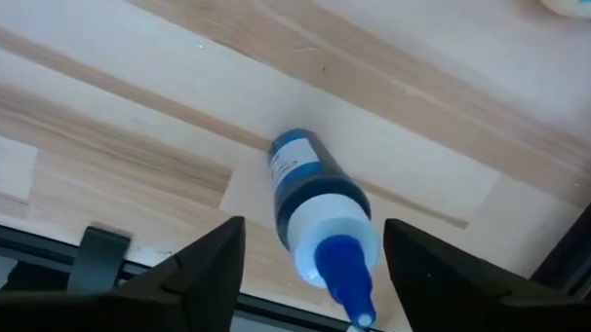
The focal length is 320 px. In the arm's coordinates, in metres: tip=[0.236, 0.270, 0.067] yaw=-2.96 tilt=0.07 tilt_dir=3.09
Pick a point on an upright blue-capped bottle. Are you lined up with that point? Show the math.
Upright blue-capped bottle: pixel (317, 200)
Going straight down, the gripper lands at: (317, 230)
Error right in the picture ~ -0.001 m
Error up in the picture ~ 0.014 m
Picture right, in the arm's axes = (cos(yaw), sin(yaw)) = (cos(-2.96), sin(-2.96)) = (-0.984, -0.181)
Picture up, in the arm's axes = (-sin(yaw), cos(yaw)) = (0.181, -0.984)
Move = error right * picture right + error up * picture up = -0.001 * (-0.984, -0.181) + 0.014 * (0.181, -0.984) = (0.004, -0.014) m
New position = tip + move = (0.236, 0.270) + (0.004, -0.014) = (0.240, 0.256) m
Distance to move = sqrt(0.004**2 + (-0.014)**2) = 0.015 m
Lined up (within 0.02 m)? 0.015 < 0.02, so yes
